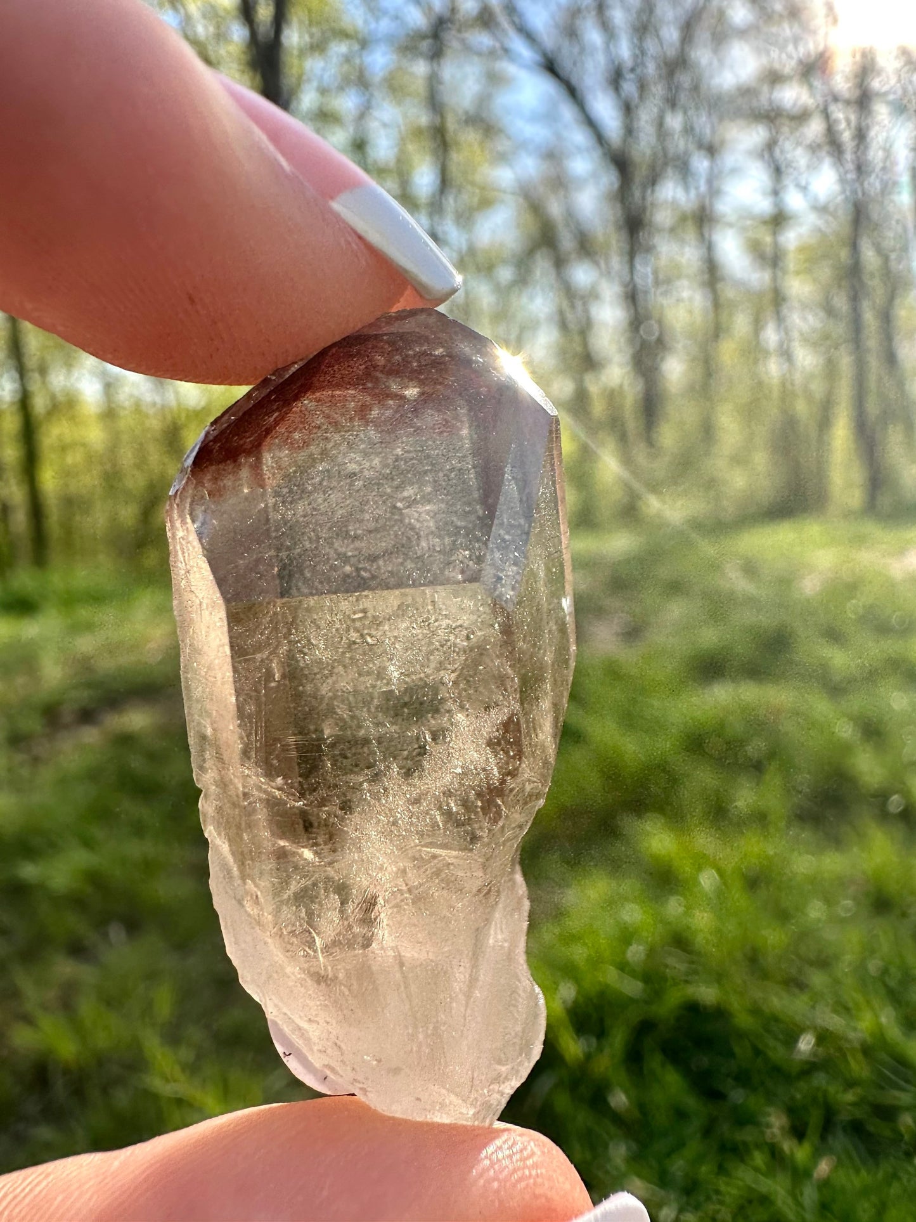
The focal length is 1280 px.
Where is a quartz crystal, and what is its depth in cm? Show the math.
Pixel: (381, 701)
Endpoints: (375, 321), (387, 1110)
Size in the image = √((387 − 375)² + (1110 − 321)²) = 789 px
Physical size ≈ 4.3 cm
Distance = focal length × physical size ÷ size in the image = 1280 × 4.3 ÷ 789 = 7.0 cm
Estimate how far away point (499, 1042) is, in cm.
7.6
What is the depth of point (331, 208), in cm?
7.4
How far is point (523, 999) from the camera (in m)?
0.077
